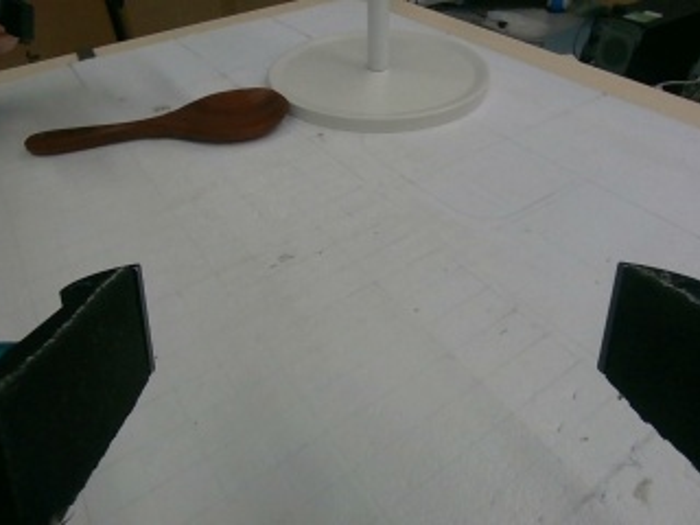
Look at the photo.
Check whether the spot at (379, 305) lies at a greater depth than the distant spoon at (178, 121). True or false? false
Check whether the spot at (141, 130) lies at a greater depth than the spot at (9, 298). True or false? true
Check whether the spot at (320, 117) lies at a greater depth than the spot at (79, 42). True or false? false
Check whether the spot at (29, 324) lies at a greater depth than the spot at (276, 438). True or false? true
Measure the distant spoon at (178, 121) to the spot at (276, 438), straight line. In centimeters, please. 28.8cm
